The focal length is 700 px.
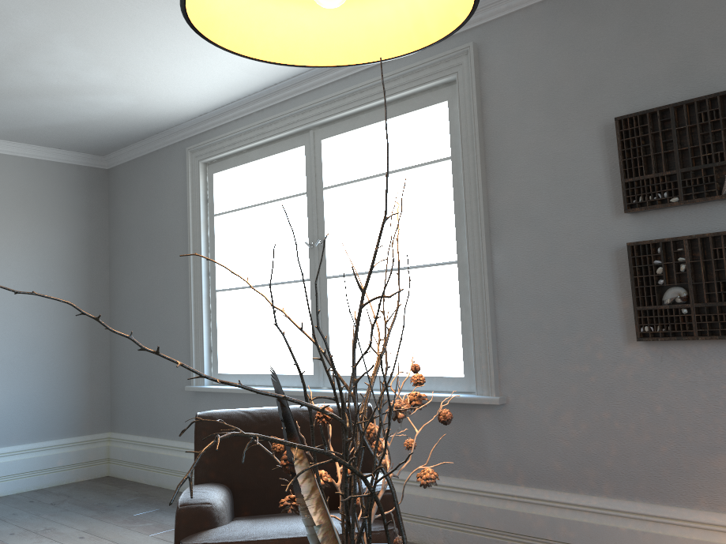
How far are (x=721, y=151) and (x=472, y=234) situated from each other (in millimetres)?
1186

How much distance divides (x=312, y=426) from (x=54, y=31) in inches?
130

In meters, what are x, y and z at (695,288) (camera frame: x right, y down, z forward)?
(1.32, 0.07, 2.82)

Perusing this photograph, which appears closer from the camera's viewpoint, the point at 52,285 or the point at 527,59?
the point at 527,59

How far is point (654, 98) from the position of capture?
9.77 ft

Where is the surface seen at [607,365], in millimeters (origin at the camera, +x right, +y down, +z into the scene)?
(1064, 406, 3081)

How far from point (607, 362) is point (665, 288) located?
1.34 feet

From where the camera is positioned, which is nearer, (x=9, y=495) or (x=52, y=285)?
(x=9, y=495)

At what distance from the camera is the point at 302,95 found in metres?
4.47

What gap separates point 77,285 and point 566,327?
4271mm

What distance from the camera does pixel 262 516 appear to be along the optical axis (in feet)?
9.55

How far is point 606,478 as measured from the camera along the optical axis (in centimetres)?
307

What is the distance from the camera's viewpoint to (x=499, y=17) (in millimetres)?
3501

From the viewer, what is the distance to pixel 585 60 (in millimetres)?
3188

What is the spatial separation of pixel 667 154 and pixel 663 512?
1.47 meters

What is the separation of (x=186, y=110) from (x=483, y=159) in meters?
2.43

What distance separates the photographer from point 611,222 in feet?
10.1

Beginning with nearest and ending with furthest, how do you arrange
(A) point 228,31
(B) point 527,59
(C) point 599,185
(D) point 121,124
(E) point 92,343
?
(A) point 228,31, (C) point 599,185, (B) point 527,59, (D) point 121,124, (E) point 92,343

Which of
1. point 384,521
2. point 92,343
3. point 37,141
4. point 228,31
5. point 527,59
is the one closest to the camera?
point 384,521

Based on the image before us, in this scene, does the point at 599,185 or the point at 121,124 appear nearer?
the point at 599,185

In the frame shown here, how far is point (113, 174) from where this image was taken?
6105 mm

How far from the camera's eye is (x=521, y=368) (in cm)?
336

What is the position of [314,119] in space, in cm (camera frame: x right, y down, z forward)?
(-31, -96, 437)
